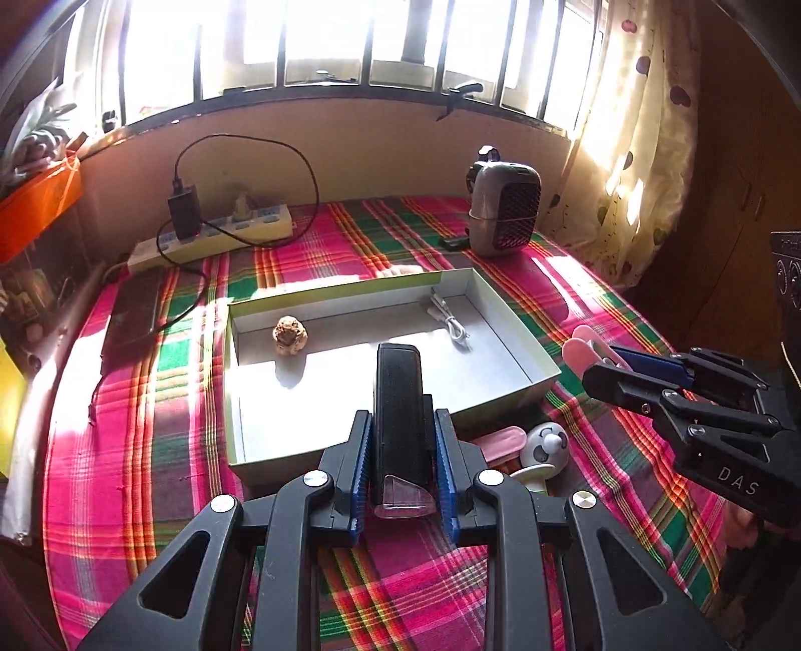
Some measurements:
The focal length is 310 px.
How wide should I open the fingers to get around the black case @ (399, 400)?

1.9 cm

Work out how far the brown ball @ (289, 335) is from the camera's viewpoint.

23.1 cm

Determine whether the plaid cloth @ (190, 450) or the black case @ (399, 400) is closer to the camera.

the black case

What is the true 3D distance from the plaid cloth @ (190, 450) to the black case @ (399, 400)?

17.4 cm

